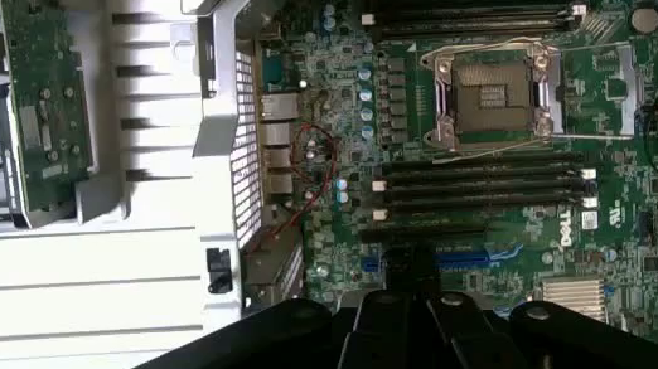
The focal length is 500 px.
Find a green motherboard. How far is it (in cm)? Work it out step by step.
Position in the image: (546, 205)
Edge pixels: (291, 163), (643, 155)
Apparent size = √((643 − 291)² + (163 − 155)²) = 352 px
Physical size ≈ 25.6 cm
Depth = focal length × physical size ÷ apparent size = 500 × 25.6 ÷ 352 = 36.4 cm
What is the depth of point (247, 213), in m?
0.273
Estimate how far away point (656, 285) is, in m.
0.364
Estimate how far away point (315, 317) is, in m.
0.099
